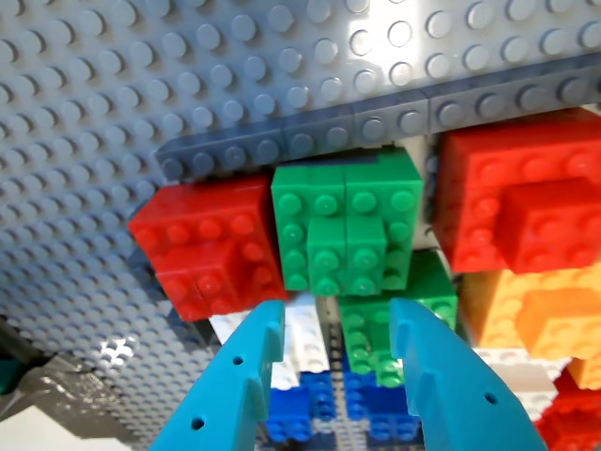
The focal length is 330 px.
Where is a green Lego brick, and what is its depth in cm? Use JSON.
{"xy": [366, 235], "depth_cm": 6.3}
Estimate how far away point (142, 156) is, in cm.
8.3
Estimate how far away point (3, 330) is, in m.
0.129
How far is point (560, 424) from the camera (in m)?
0.112
